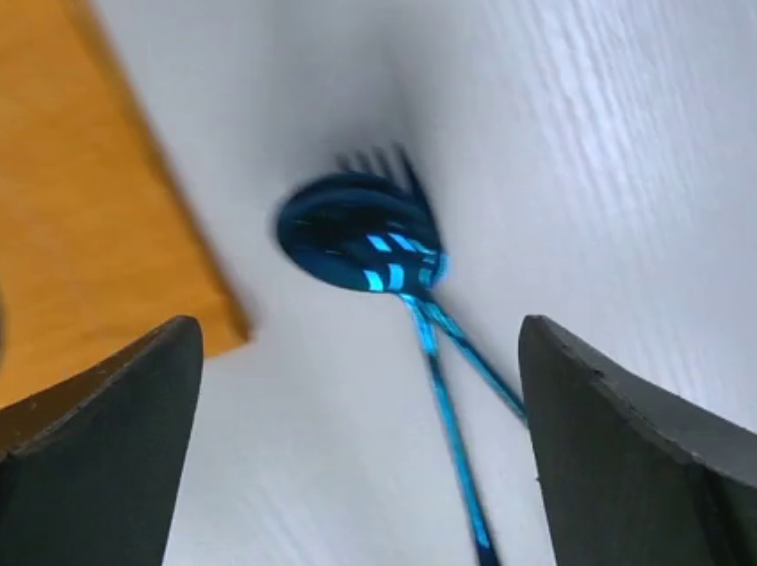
the blue fork at <428, 226> z distance from camera: 19.9 cm.
the blue spoon at <358, 237> camera distance: 19.0 cm.
the blue fork at <428, 226> lateral displacement: Right 1.9 cm.
